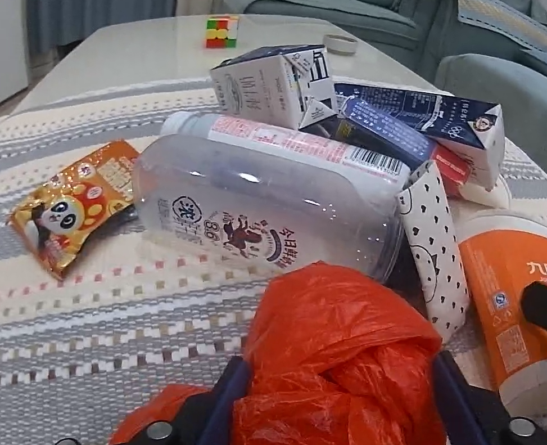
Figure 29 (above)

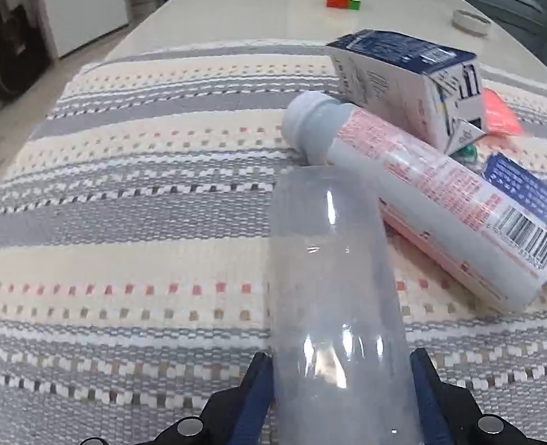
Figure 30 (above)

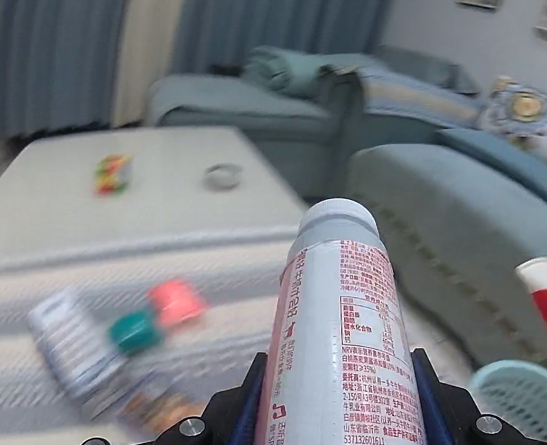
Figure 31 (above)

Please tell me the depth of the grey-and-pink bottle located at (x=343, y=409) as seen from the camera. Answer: approx. 7.1 cm
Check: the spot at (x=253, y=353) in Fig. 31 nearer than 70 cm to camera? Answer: yes
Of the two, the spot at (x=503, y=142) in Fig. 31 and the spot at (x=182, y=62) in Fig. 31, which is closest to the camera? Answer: the spot at (x=503, y=142) in Fig. 31
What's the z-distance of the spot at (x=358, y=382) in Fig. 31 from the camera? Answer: approx. 7.7 cm
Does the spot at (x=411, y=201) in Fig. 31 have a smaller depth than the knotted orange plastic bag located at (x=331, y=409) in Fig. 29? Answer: no
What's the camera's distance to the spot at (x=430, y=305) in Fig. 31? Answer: approx. 94.0 cm
